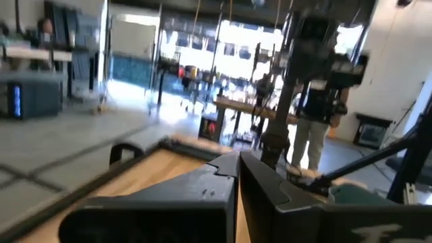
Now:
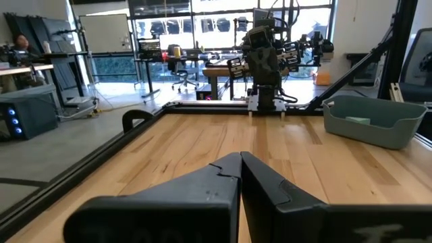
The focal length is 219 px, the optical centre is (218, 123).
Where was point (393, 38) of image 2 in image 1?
[415, 140]
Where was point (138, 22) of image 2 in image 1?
[165, 33]
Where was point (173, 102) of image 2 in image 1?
[172, 138]
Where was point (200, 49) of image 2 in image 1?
[216, 75]
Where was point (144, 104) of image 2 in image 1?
[149, 114]
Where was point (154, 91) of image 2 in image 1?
[161, 103]
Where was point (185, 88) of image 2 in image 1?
[193, 108]
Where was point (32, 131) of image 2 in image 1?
[30, 114]
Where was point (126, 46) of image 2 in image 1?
[147, 53]
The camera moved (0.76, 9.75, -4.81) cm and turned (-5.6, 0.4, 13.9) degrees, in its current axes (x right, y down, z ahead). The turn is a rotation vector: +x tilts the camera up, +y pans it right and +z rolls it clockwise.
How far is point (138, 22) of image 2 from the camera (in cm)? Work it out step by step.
Match in image 1: (165, 33)
Lens distortion: small
With the camera's turn undone = (165, 33) rotated by (5.6, -0.4, -13.9) degrees = (137, 23)
Shift in x = 137 - 138 = -1 px, too small to triangulate
Depth by eye ≈ 412.7 cm
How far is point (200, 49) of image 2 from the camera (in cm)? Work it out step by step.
Match in image 1: (216, 75)
Lens distortion: small
With the camera's turn undone = (216, 75) rotated by (5.6, -0.4, -13.9) degrees = (200, 54)
Shift in y = 54 - 49 = 5 px, too small to triangulate
Depth by eye ≈ 400.4 cm
